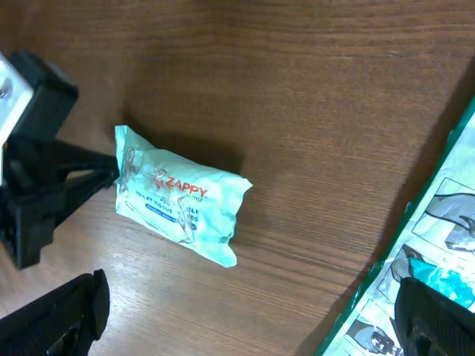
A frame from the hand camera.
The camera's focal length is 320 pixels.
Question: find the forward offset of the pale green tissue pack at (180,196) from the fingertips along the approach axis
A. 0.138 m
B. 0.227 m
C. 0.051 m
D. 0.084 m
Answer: A

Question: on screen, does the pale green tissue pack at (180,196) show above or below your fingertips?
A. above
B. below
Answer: A

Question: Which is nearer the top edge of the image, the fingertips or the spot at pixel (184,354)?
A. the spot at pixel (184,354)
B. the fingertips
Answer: B

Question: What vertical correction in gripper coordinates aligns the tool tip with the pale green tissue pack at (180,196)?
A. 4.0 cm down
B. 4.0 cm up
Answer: A

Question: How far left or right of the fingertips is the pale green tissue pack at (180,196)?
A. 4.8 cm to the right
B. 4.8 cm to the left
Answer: B

